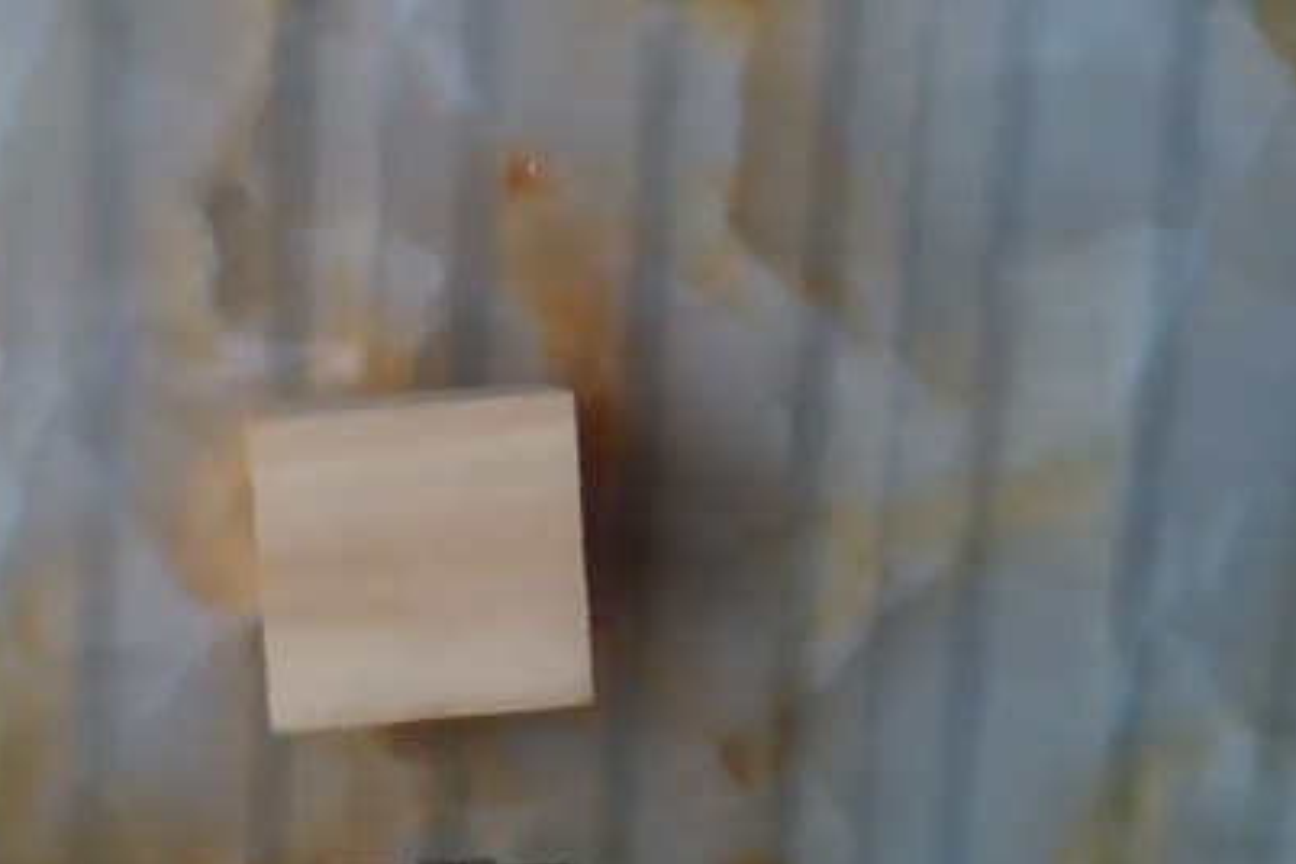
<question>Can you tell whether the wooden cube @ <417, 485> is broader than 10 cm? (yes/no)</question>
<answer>no</answer>
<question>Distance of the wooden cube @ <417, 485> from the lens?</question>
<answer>26.3 cm, roughly.</answer>
